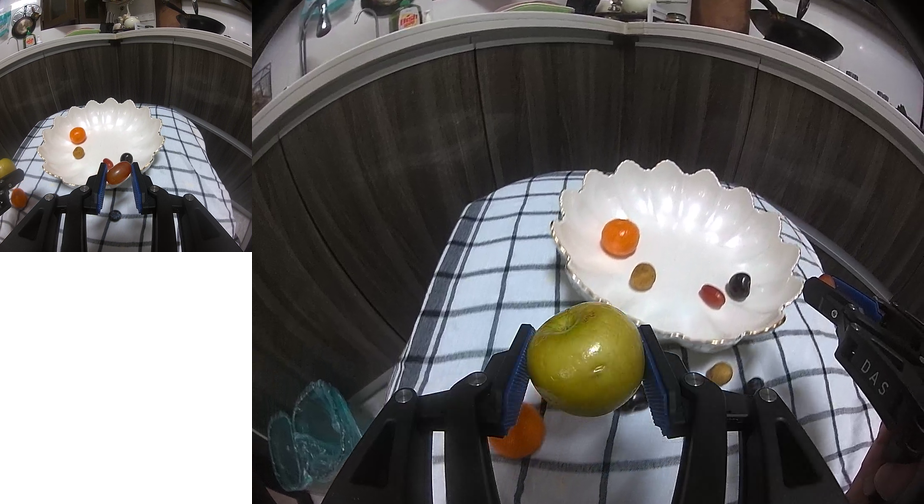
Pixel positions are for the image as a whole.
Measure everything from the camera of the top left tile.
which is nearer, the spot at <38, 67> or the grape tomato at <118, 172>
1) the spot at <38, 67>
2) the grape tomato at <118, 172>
2
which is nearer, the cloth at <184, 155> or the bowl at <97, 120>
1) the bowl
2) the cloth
2
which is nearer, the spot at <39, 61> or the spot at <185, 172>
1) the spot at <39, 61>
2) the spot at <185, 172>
2
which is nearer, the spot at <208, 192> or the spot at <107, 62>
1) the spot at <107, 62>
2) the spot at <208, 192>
2
